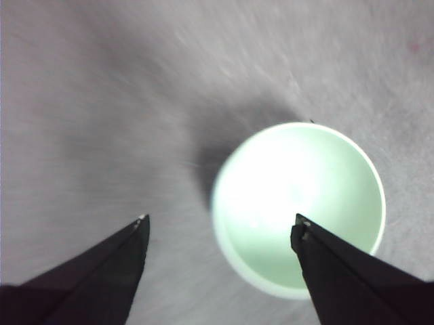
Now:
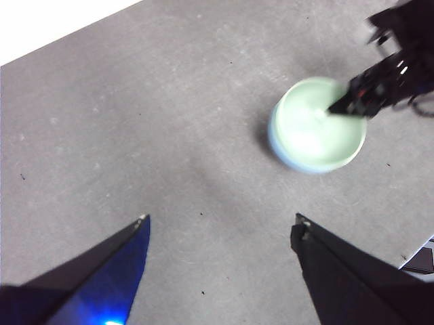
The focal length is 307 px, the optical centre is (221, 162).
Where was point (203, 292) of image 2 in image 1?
out of view
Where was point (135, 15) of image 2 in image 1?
out of view
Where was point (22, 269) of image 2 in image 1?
out of view
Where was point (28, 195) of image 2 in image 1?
out of view
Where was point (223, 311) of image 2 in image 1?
out of view
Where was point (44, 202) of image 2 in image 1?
out of view
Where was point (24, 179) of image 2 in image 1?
out of view
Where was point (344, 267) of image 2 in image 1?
on the gripper
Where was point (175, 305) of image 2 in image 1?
out of view
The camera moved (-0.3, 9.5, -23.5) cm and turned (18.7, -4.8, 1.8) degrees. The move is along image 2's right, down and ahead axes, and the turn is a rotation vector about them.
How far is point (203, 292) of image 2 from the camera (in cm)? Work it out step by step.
Same point in image 1: out of view, so can't triangulate
Estimated depth ≈ 46.7 cm
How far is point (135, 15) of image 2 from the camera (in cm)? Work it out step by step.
Same point in image 1: out of view, so can't triangulate
Estimated depth ≈ 74.1 cm
